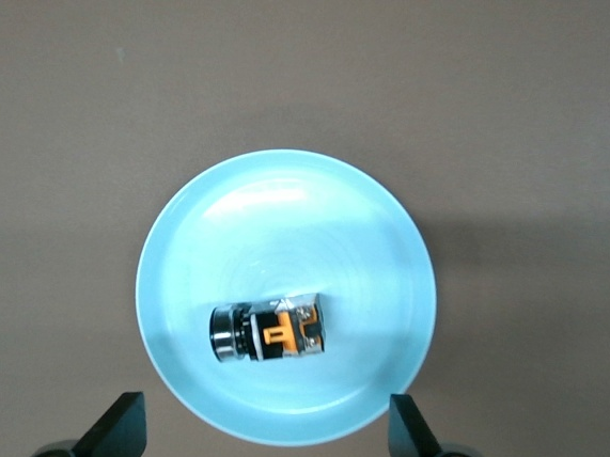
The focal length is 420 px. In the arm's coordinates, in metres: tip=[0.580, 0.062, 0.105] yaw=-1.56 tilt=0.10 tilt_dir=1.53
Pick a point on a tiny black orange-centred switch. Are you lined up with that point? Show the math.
Tiny black orange-centred switch: at (268, 331)
Going straight down, the gripper lands at: (288, 356)
Offset right in the picture ≈ -0.011 m
Offset up in the picture ≈ 0.015 m
Picture right, in the arm's axes = (cos(yaw), sin(yaw)) = (cos(-1.56), sin(-1.56)) = (0.011, -1.000)
Picture up, in the arm's axes = (-sin(yaw), cos(yaw)) = (1.000, 0.011)
Move = offset right * picture right + offset up * picture up = -0.011 * (0.011, -1.000) + 0.015 * (1.000, 0.011) = (0.015, 0.011) m
Target = tip + move = (0.580, 0.062) + (0.015, 0.011) = (0.595, 0.073) m
Length of the move = sqrt(0.015^2 + 0.011^2) = 0.019 m
Lined up (within 0.02 m)? 0.019 < 0.02, so yes
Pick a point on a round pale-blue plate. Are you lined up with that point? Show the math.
Round pale-blue plate: at (375, 214)
Going straight down, the gripper lands at: (288, 356)
Offset right in the picture ≈ 0.053 m
Offset up in the picture ≈ 0.081 m
Picture right, in the arm's axes = (cos(yaw), sin(yaw)) = (cos(-1.56), sin(-1.56)) = (0.011, -1.000)
Picture up, in the arm's axes = (-sin(yaw), cos(yaw)) = (1.000, 0.011)
Move = offset right * picture right + offset up * picture up = 0.053 * (0.011, -1.000) + 0.081 * (1.000, 0.011) = (0.082, -0.052) m
Target = tip + move = (0.580, 0.062) + (0.082, -0.052) = (0.662, 0.010) m
Length of the move = sqrt(0.082^2 + (-0.052)^2) = 0.097 m
Lined up (within 0.02 m)? 0.097 >= 0.02, so no
